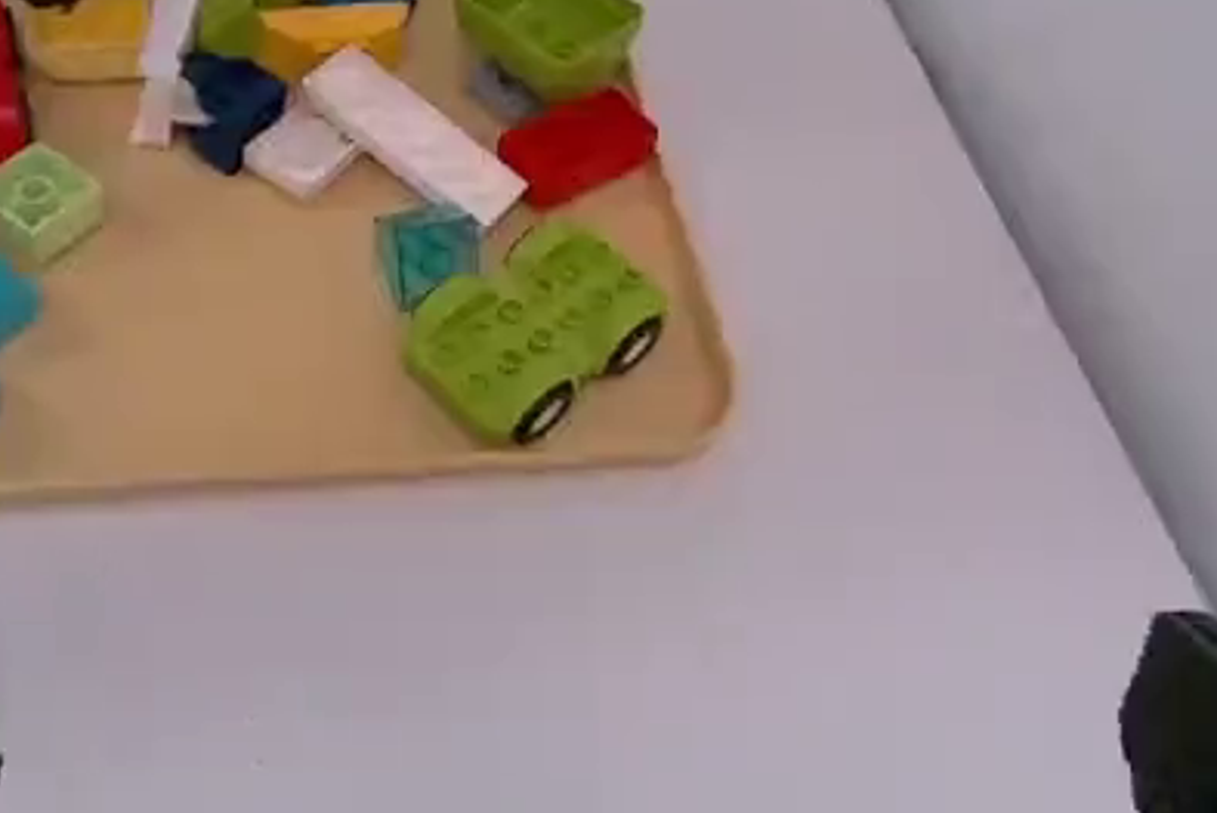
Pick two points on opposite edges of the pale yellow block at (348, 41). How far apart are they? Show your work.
True span ≈ 6.0 cm
Opposite edges: (260, 46), (401, 38)
Span in pixels = sqrt((401 - 260)^2 + (46 - 38)^2) = 141 px
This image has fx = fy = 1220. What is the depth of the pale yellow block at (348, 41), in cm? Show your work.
Depth = focal length * true span / span in pixels = 1220 * 6.0 / 141 = 51.9 cm
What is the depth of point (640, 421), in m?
0.452
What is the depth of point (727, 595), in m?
0.415
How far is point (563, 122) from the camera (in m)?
0.514
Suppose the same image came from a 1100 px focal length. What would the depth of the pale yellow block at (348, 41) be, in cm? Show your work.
Depth = focal length * true span / span in pixels = 1100 * 6.0 / 141 = 46.8 cm
